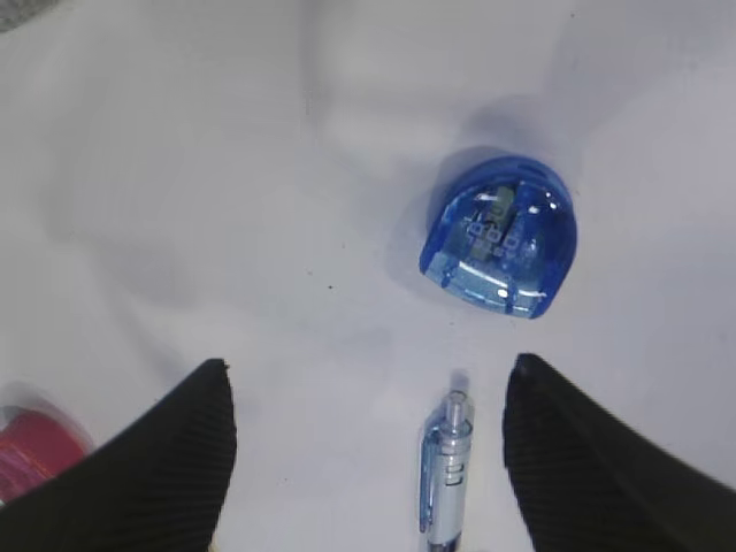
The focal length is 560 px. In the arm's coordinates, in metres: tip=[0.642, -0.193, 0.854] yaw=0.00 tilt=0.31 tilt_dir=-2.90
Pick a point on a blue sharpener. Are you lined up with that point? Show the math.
Blue sharpener: at (500, 247)
Where the gripper would land: (416, 253)
Gap right in the image ~ 0.025 m
Gap up in the image ~ 0.014 m
Image right, in the arm's axes = (cos(yaw), sin(yaw)) = (cos(0.00), sin(0.00)) = (1.000, 0.000)
Image up, in the arm's axes = (-sin(yaw), cos(yaw)) = (0.000, 1.000)
Move = gap right * image right + gap up * image up = 0.025 * (1.000, 0.000) + 0.014 * (0.000, 1.000) = (0.025, 0.014) m
Target = tip + move = (0.642, -0.193) + (0.025, 0.014) = (0.667, -0.179) m
Distance to move = sqrt(0.025**2 + 0.014**2) = 0.029 m
Lined up (within 0.02 m)? 0.029 >= 0.02, so no
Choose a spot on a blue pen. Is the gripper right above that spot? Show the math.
Blue pen: at (443, 481)
Where the gripper would land: (416, 253)
Gap right in the image ~ 0.016 m
Gap up in the image ~ -0.074 m
Image right, in the arm's axes = (cos(yaw), sin(yaw)) = (cos(0.00), sin(0.00)) = (1.000, 0.000)
Image up, in the arm's axes = (-sin(yaw), cos(yaw)) = (0.000, 1.000)
Move = gap right * image right + gap up * image up = 0.016 * (1.000, 0.000) + (-0.074) * (0.000, 1.000) = (0.016, -0.074) m
Target = tip + move = (0.642, -0.193) + (0.016, -0.074) = (0.658, -0.267) m
Distance to move = sqrt(0.016**2 + (-0.074)**2) = 0.076 m
Lined up (within 0.02 m)? 0.076 >= 0.02, so no
